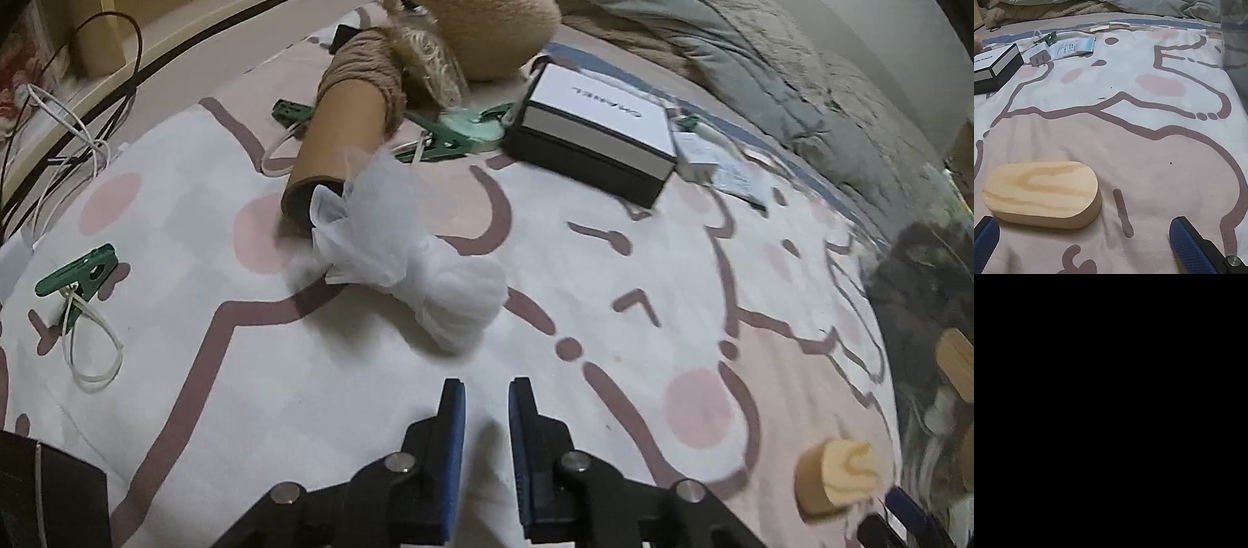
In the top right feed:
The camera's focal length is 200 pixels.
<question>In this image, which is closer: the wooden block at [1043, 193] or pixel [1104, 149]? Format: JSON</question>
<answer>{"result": "wooden block at [1043, 193]"}</answer>
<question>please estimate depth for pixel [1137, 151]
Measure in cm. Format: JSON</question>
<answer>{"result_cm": 16.7}</answer>
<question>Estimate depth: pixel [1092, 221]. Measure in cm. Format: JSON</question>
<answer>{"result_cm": 12.6}</answer>
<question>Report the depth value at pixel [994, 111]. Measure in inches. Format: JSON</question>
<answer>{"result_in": 9.4}</answer>
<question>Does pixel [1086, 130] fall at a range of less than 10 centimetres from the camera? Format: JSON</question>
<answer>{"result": false}</answer>
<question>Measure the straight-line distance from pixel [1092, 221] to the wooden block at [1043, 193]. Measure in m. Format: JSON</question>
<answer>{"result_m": 0.038}</answer>
